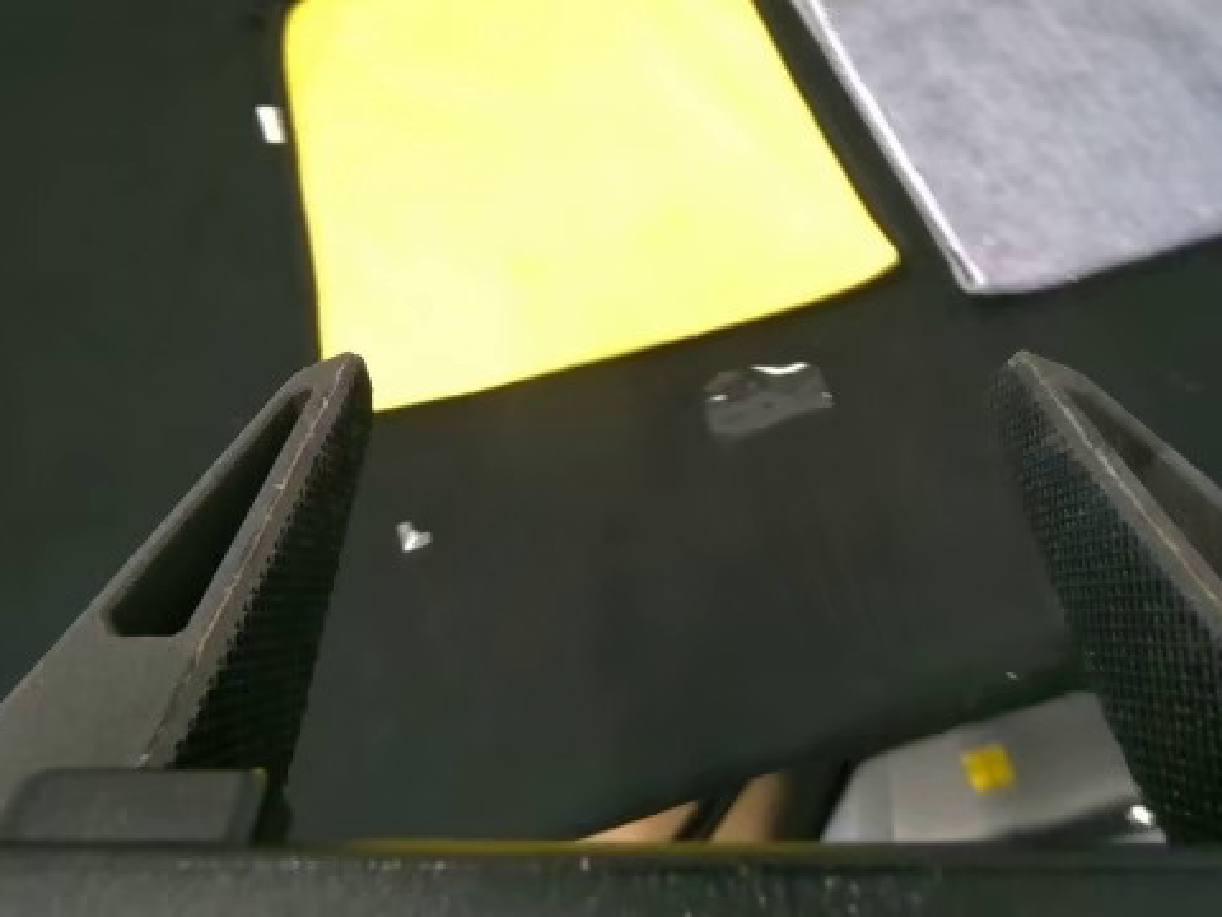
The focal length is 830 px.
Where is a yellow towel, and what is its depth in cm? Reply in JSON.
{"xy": [579, 194], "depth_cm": 43.7}
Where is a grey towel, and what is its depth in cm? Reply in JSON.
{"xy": [1106, 128], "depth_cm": 44.2}
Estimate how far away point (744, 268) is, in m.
0.416
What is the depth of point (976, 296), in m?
0.410
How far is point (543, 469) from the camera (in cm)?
38.0
